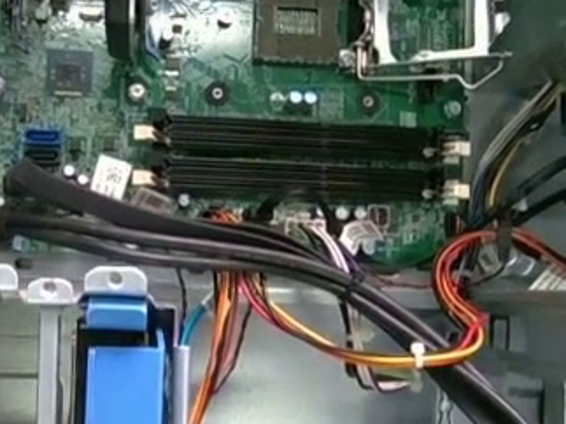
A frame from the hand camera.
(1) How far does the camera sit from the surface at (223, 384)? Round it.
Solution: 14 in
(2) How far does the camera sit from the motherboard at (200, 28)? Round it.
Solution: 14 in
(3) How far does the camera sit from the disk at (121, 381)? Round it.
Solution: 7 in
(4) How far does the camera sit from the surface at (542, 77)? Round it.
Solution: 14 in
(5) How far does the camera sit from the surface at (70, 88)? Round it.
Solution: 13 in
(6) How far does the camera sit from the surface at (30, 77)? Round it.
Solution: 13 in
